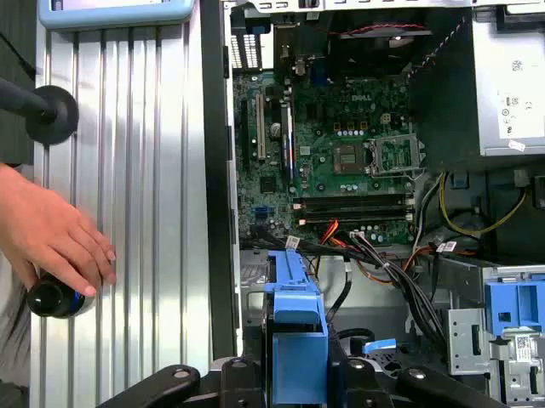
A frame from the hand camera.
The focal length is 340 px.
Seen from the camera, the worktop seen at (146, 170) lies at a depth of 0.476 m.
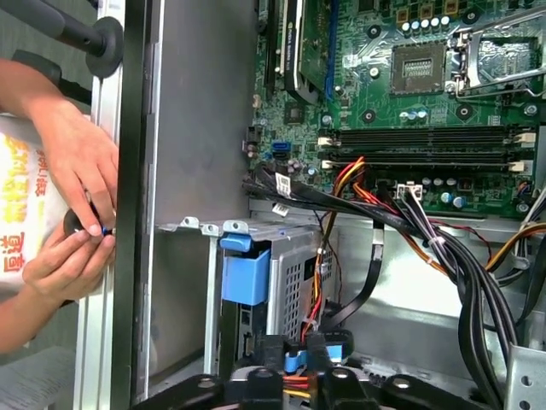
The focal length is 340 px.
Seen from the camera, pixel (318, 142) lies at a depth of 0.301 m.
